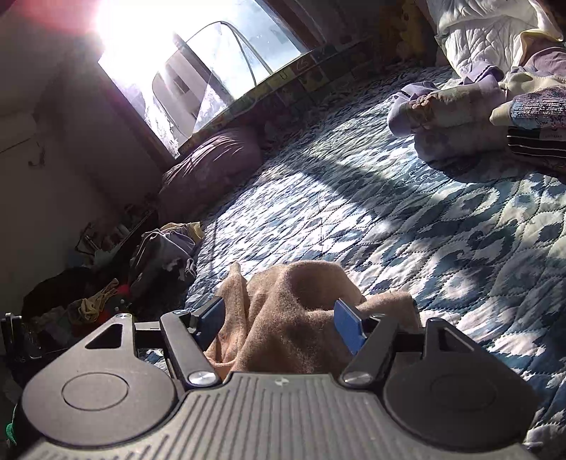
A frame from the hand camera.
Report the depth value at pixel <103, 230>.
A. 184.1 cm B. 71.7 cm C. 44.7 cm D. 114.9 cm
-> A
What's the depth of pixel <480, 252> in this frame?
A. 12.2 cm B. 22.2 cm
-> B
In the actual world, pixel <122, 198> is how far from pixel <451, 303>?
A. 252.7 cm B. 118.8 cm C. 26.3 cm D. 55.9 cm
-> A
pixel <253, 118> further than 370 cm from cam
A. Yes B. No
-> B
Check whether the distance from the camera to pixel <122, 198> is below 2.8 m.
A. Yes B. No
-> A
